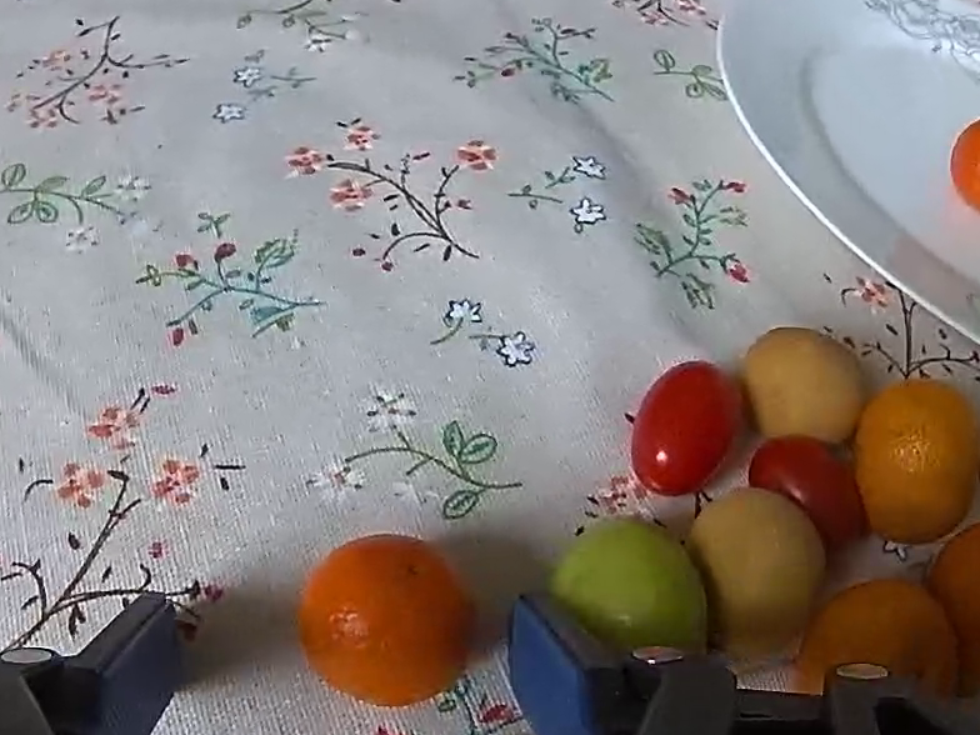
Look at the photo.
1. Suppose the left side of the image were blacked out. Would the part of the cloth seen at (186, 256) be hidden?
yes
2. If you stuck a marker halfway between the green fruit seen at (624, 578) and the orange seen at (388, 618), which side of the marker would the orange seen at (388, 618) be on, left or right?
left
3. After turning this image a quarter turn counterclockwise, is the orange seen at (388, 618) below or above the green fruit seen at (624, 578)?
below
